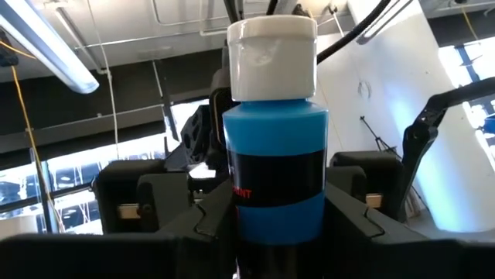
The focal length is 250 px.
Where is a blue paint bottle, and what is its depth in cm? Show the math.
Location: (275, 125)
Edge pixels: (227, 147), (326, 147)
Size in the image = 326 - 227 = 99 px
Real size ≈ 3.0 cm
Distance = focal length × real size / size in the image = 250 × 3.0 / 99 = 7.6 cm
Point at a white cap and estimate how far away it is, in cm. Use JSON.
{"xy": [272, 39], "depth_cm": 6.9}
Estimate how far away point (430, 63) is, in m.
2.923
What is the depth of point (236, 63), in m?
0.077
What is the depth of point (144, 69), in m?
3.387
